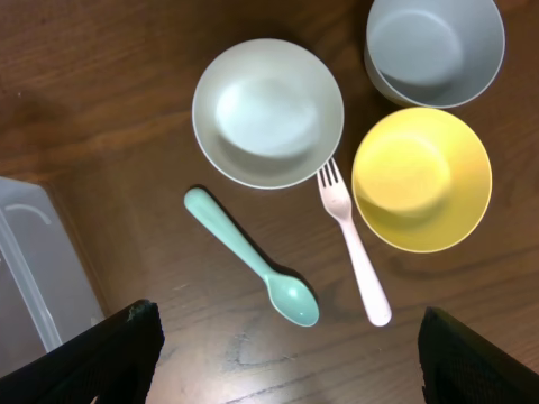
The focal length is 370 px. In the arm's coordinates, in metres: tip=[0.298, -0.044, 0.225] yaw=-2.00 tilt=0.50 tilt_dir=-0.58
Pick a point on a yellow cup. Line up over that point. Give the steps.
Yellow cup: at (421, 181)
Going straight down, the gripper lands at: (265, 256)
Gap right in the image ≈ 0.145 m
Gap up in the image ≈ 0.068 m
Image right, in the arm's axes = (cos(yaw), sin(yaw)) = (cos(-2.00), sin(-2.00)) = (-0.416, -0.909)
Image up, in the arm's axes = (-sin(yaw), cos(yaw)) = (0.909, -0.416)
Move = gap right · image right + gap up · image up = 0.145 · (-0.416, -0.909) + 0.068 · (0.909, -0.416) = (0.001, -0.160) m
New position = tip + move = (0.298, -0.044) + (0.001, -0.160) = (0.299, -0.204) m
Distance to move = √(0.001² + (-0.160)²) = 0.160 m
Lined up already (within 0.02 m)? 0.160 ≥ 0.02, so no
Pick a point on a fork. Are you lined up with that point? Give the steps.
Fork: at (331, 186)
Going straight down, the gripper lands at: (265, 256)
Gap right in the image ≈ 0.059 m
Gap up in the image ≈ 0.062 m
Image right, in the arm's axes = (cos(yaw), sin(yaw)) = (cos(-2.00), sin(-2.00)) = (-0.416, -0.909)
Image up, in the arm's axes = (-sin(yaw), cos(yaw)) = (0.909, -0.416)
Move = gap right · image right + gap up · image up = 0.059 · (-0.416, -0.909) + 0.062 · (0.909, -0.416) = (0.032, -0.079) m
New position = tip + move = (0.298, -0.044) + (0.032, -0.079) = (0.330, -0.123) m
Distance to move = √(0.032² + (-0.079)²) = 0.085 m
Lined up (within 0.02 m)? 0.085 ≥ 0.02, so no
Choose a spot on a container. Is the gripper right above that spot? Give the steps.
Container: at (12, 299)
Going straight down, the gripper lands at: (265, 256)
Gap right in the image ≈ -0.218 m
Gap up in the image ≈ -0.038 m
Image right, in the arm's axes = (cos(yaw), sin(yaw)) = (cos(-2.00), sin(-2.00)) = (-0.416, -0.909)
Image up, in the arm's axes = (-sin(yaw), cos(yaw)) = (0.909, -0.416)
Move = gap right · image right + gap up · image up = -0.218 · (-0.416, -0.909) + (-0.038) · (0.909, -0.416) = (0.056, 0.214) m
New position = tip + move = (0.298, -0.044) + (0.056, 0.214) = (0.354, 0.170) m
Distance to move = √(0.056² + 0.214²) = 0.221 m
Lined up (within 0.02 m)? 0.221 ≥ 0.02, so no
